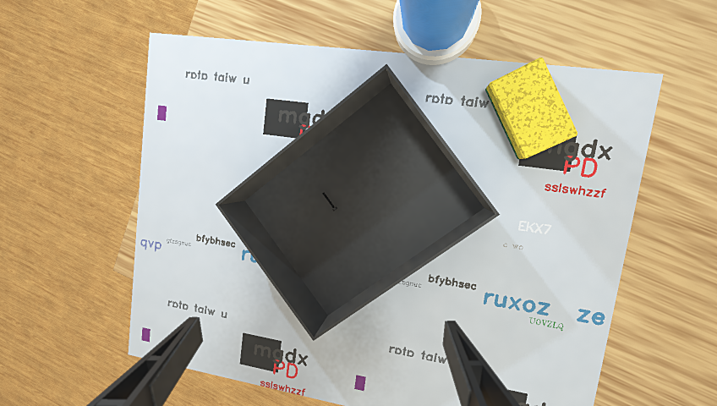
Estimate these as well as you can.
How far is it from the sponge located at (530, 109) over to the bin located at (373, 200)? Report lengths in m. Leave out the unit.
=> 0.187
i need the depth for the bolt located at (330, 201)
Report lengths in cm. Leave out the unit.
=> 42.2
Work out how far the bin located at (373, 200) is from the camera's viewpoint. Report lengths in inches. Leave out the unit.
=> 16.4
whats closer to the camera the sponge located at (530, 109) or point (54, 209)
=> sponge located at (530, 109)
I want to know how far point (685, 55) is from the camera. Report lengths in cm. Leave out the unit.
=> 35.7
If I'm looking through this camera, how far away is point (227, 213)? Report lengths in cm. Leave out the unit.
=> 38.9
